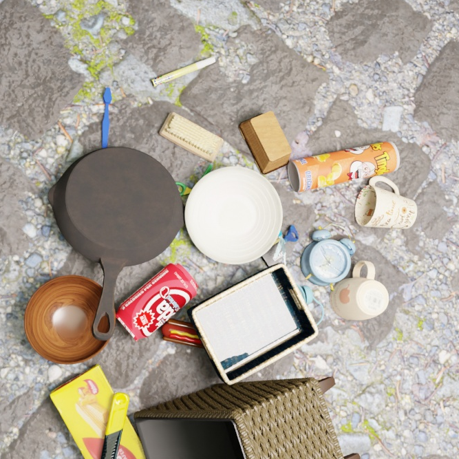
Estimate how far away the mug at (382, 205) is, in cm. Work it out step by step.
Edges: (355, 204), (416, 204)
True span parallel to the image plane ≈ 12.2 cm
Span in pixels = 416 − 355 = 61 px
Focal length ≈ 630 px
Distance = focal length × true span ÷ span in pixels = 630 × 12.2 ÷ 61 = 126.0 cm
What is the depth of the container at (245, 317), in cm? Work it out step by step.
Edges: (205, 349), (302, 297)
True span parallel to the image plane ≈ 19.3 cm
Span in pixels = √((302 − 205)² + (349 − 297)²) = 110 px
Distance = focal length × true span ÷ span in pixels = 630 × 19.3 ÷ 110 = 110.5 cm
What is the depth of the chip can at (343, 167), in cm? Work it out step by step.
Edges: (288, 177), (398, 154)
True span parallel to the image plane ≈ 22.0 cm
Span in pixels = √((398 − 288)² + (177 − 154)²) = 112 px
Distance = focal length × true span ÷ span in pixels = 630 × 22.0 ÷ 112 = 123.8 cm
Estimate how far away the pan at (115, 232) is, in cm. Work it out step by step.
Edges: (60, 176), (112, 334)
True span parallel to the image plane ≈ 28.6 cm
Span in pixels = √((112 − 60)² + (334 − 176)²) = 166 px
Distance = focal length × true span ÷ span in pixels = 630 × 28.6 ÷ 166 = 108.5 cm
